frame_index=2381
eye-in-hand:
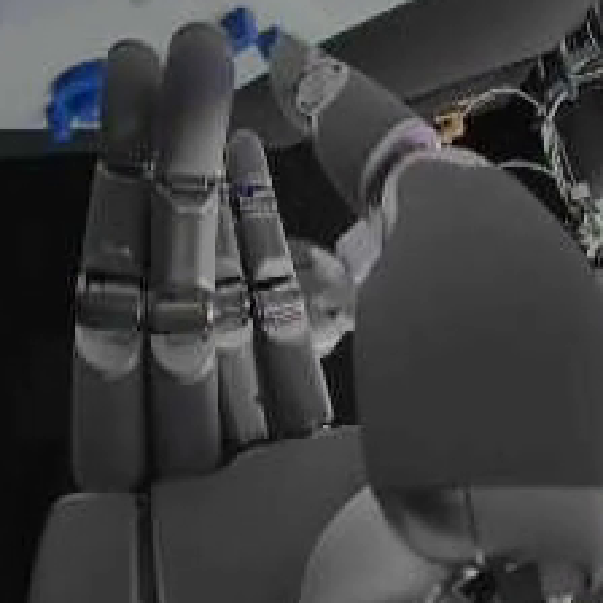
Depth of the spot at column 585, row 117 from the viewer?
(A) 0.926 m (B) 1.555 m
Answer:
(A) 0.926 m
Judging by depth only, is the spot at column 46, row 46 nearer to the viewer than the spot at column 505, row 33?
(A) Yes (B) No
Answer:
(A) Yes
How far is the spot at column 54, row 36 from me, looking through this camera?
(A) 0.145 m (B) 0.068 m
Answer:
(A) 0.145 m
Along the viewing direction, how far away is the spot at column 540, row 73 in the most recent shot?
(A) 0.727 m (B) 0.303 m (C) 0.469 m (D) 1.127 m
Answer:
(D) 1.127 m
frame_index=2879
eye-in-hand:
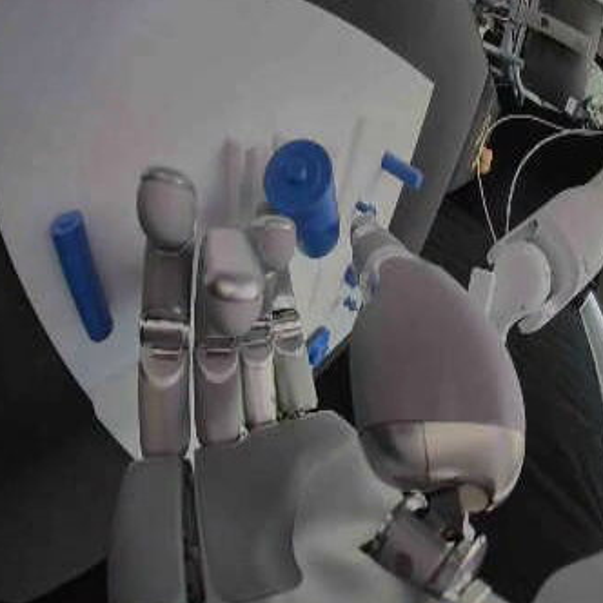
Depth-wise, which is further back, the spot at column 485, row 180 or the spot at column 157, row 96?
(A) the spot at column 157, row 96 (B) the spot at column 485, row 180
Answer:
(B) the spot at column 485, row 180
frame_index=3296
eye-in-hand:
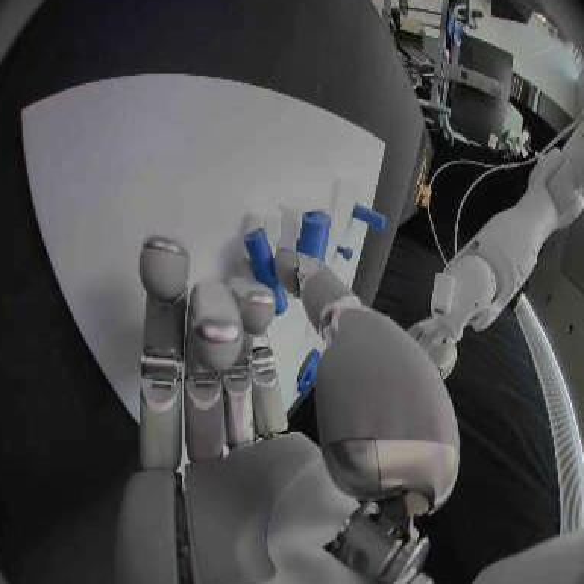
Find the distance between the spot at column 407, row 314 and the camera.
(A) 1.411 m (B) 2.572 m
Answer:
(A) 1.411 m
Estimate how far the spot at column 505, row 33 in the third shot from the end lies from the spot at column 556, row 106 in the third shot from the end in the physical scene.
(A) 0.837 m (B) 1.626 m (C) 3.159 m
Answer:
(A) 0.837 m
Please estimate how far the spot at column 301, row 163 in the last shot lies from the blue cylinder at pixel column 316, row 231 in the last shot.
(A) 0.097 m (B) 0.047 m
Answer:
(B) 0.047 m
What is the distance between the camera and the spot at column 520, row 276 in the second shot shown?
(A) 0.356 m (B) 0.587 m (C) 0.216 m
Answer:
(C) 0.216 m
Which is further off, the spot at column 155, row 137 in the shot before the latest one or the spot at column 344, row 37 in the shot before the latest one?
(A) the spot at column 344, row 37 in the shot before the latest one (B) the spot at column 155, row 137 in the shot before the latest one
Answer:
(A) the spot at column 344, row 37 in the shot before the latest one
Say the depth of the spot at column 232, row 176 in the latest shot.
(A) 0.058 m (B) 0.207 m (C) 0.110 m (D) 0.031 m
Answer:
(C) 0.110 m
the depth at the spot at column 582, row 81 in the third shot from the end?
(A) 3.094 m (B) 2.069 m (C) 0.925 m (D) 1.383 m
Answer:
(C) 0.925 m
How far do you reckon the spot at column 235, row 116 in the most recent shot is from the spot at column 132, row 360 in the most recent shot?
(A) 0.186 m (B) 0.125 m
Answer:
(B) 0.125 m
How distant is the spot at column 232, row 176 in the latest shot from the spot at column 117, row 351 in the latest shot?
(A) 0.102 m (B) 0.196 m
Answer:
(A) 0.102 m
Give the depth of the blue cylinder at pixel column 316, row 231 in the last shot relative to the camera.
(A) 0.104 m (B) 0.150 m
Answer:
(B) 0.150 m
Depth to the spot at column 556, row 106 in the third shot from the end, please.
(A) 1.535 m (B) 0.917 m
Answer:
(B) 0.917 m
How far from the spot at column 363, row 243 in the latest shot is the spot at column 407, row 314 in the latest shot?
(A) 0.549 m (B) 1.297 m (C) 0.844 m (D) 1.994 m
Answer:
(B) 1.297 m
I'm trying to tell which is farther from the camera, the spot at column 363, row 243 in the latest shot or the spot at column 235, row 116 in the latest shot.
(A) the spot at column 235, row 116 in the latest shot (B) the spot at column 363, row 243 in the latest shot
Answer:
(B) the spot at column 363, row 243 in the latest shot
